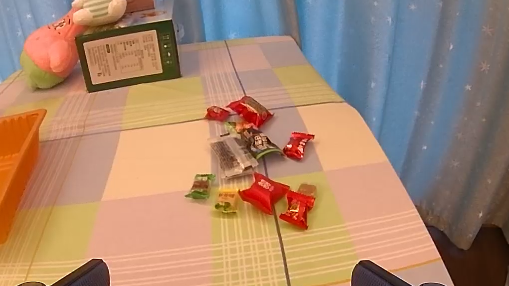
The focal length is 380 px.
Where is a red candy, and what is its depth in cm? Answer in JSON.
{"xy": [265, 192], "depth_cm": 42.7}
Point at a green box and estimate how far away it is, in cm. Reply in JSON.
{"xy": [132, 50], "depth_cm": 70.9}
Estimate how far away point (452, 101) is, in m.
1.01
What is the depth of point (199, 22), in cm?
95.3
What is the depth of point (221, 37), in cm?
104.4
